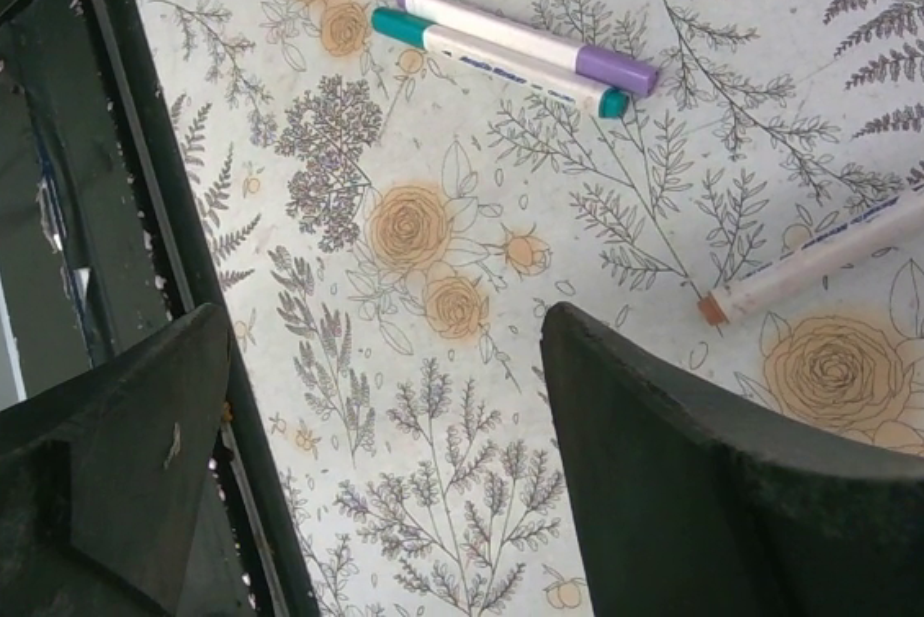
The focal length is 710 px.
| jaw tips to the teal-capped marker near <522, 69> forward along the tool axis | 15.7 centimetres |
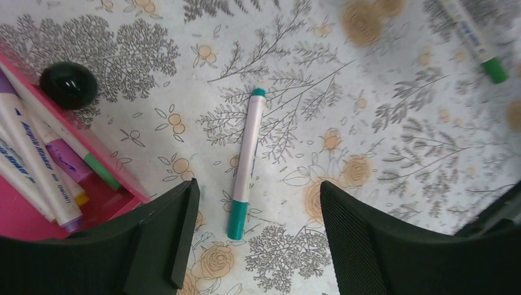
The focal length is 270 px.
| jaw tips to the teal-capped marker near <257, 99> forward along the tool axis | 8.7 centimetres |
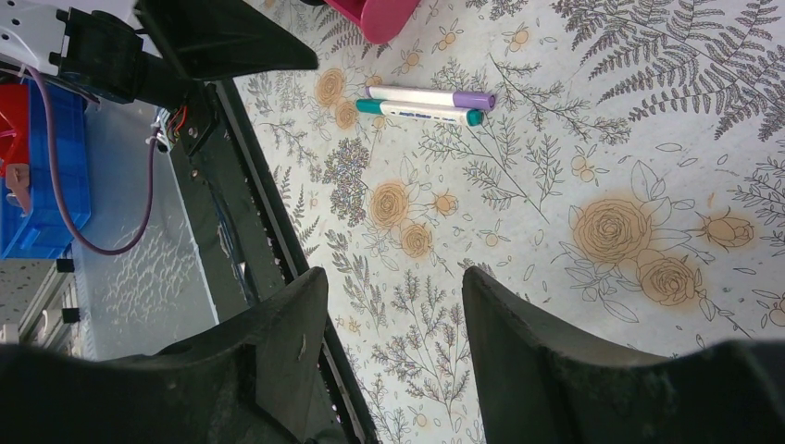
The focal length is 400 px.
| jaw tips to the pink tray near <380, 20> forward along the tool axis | 26.7 centimetres |
